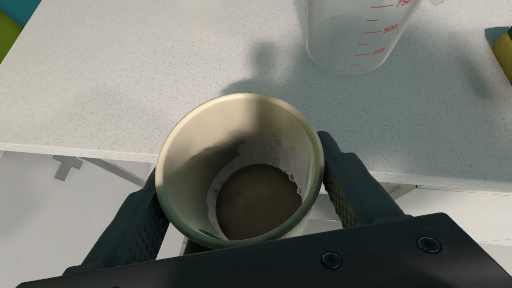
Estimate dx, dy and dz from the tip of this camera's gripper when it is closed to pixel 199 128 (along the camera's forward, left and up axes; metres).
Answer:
(-0.006, 0.025, 0.019)

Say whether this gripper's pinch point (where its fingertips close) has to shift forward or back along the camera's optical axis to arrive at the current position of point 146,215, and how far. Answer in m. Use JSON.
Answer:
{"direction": "back", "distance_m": 0.044}

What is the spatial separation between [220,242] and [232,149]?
0.087 meters

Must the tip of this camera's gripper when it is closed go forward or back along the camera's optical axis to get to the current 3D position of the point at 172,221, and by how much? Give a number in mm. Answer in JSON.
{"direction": "back", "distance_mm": 42}

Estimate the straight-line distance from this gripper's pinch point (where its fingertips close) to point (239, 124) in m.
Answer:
0.024

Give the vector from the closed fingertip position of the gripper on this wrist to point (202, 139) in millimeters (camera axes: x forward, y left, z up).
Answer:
(2, 25, 13)

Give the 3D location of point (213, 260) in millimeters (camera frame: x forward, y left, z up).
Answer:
(62, 10, -28)

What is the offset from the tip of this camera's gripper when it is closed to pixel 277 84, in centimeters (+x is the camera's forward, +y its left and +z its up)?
(15.2, -3.2, 8.0)

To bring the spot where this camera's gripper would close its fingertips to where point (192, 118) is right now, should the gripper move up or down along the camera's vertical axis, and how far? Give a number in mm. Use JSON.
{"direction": "up", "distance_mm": 23}

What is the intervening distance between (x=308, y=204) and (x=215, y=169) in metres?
0.096

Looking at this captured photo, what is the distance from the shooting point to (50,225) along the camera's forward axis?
435 mm

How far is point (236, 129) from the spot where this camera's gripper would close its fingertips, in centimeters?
2.3

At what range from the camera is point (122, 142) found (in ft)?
0.971

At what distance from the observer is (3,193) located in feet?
1.177

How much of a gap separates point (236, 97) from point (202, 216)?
7.8cm

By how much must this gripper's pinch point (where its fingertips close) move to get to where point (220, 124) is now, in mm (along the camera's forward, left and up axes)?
(2, 14, 22)

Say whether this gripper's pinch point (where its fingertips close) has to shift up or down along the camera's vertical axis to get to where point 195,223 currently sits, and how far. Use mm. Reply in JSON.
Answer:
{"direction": "down", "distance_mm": 31}

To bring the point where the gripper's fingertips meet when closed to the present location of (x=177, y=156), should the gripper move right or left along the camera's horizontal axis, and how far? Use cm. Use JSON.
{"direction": "left", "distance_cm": 3.5}

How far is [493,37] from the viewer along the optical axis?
0.972 ft

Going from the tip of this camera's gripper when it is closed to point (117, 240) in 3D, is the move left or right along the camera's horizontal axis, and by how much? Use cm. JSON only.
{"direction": "left", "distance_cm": 4.4}
